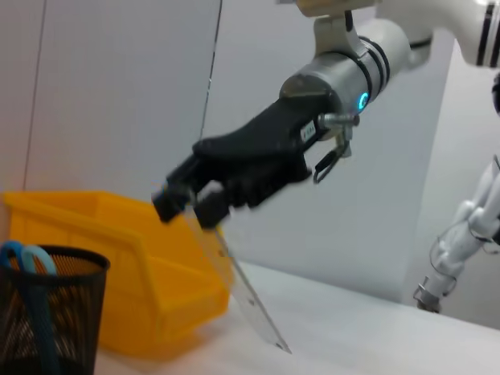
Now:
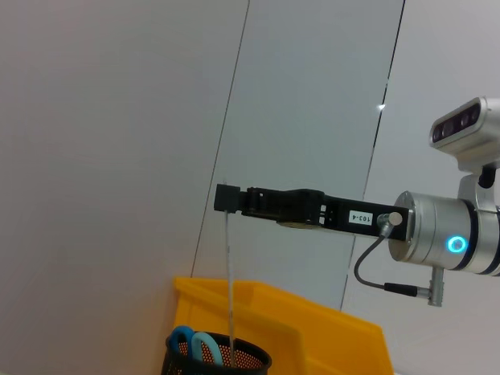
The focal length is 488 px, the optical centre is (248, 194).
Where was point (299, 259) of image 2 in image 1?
[144, 166]
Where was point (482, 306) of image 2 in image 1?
[310, 197]
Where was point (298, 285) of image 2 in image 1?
[145, 191]
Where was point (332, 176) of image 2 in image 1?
[173, 80]
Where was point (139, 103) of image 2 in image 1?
out of view
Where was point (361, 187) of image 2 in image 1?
[204, 91]
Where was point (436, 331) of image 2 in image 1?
[273, 222]
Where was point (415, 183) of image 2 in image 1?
[254, 87]
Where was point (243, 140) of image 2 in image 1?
[71, 40]
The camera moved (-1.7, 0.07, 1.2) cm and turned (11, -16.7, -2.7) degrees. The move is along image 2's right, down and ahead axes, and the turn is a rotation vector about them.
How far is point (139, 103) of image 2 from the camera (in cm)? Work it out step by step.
Same point in image 1: out of view, so can't triangulate
Estimated depth ≈ 48.0 cm
